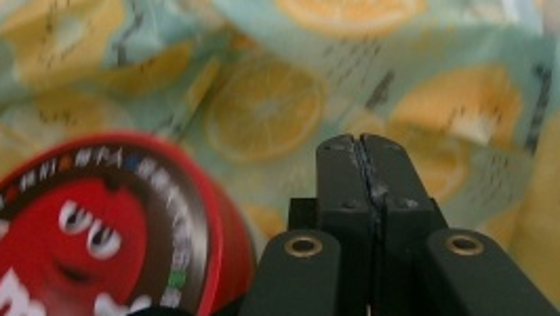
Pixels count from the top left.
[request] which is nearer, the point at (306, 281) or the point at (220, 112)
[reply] point at (306, 281)
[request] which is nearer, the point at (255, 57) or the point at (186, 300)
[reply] point at (186, 300)
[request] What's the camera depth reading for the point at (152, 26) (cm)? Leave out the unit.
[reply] 17.0
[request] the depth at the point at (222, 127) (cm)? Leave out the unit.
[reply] 18.3
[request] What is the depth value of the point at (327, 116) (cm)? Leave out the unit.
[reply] 16.7
